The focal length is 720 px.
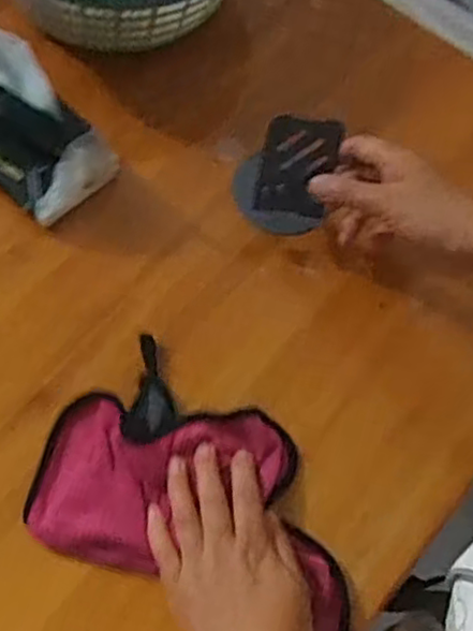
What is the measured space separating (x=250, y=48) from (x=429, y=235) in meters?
0.315

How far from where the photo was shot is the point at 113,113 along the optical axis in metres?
0.685

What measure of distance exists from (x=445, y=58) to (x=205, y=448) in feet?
1.549

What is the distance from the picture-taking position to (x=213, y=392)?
58.1 centimetres

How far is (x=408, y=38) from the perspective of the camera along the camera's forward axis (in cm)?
77.1

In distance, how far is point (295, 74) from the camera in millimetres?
753

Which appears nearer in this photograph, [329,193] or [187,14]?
[329,193]

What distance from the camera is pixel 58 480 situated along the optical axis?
1.689ft

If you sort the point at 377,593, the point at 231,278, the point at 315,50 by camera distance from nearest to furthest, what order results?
the point at 377,593, the point at 231,278, the point at 315,50

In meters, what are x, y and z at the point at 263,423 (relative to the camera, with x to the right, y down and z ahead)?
(0.018, 0.084, 0.551)

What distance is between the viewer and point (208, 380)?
0.583 metres

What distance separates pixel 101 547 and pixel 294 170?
1.090 feet

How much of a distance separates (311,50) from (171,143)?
0.576ft

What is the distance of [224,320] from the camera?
606mm

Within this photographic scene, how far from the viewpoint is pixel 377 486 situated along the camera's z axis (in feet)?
1.871

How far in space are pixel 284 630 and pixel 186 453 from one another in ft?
0.479

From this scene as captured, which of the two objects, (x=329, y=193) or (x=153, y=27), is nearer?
(x=329, y=193)

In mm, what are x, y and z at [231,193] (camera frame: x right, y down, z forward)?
(-9, -106, 665)

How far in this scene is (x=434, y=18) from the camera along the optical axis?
44.94 inches

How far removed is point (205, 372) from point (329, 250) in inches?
6.29

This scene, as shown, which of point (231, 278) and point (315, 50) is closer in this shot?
point (231, 278)

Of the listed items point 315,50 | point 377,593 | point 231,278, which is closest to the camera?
point 377,593

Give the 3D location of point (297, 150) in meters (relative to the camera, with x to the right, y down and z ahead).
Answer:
(0.044, -0.126, 0.594)
